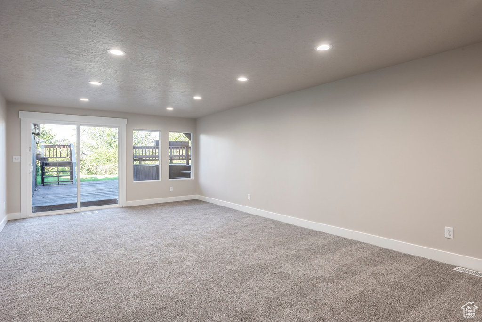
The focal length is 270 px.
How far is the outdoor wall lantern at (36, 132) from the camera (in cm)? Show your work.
Edges: (34, 123), (35, 138)
Real size ≈ 32.2 cm
Apparent size = sqrt((35 - 34)^2 + (138 - 123)^2) = 15 px
Distance = focal length * real size / apparent size = 270 * 32.2 / 15 = 579.6 cm
